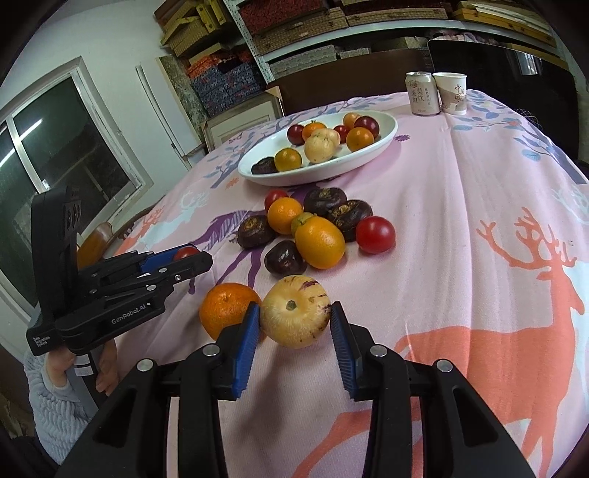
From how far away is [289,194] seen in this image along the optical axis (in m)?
0.28

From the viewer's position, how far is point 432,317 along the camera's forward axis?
0.12 metres

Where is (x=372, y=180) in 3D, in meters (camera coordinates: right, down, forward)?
(0.089, -0.082, 0.242)

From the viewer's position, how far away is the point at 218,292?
15.6 centimetres

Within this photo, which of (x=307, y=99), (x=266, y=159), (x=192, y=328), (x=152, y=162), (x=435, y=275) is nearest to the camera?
(x=435, y=275)

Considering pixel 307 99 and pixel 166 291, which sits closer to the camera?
pixel 166 291

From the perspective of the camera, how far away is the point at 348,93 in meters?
0.96

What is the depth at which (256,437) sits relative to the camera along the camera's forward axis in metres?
0.10

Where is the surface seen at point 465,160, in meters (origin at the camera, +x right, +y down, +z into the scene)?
(0.203, -0.109, 0.200)

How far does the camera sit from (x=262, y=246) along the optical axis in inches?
9.10

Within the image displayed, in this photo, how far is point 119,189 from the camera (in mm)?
1144

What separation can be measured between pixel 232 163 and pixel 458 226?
0.48 metres

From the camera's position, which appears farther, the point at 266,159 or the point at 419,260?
the point at 266,159

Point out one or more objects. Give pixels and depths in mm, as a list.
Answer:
- mandarin (228, 309): 146 mm
- pale yellow purple-streaked melon (296, 316): 112 mm

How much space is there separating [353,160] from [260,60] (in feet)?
4.24

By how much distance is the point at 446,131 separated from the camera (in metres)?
0.26

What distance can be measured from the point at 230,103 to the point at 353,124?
141.9 centimetres

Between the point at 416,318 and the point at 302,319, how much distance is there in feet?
0.24
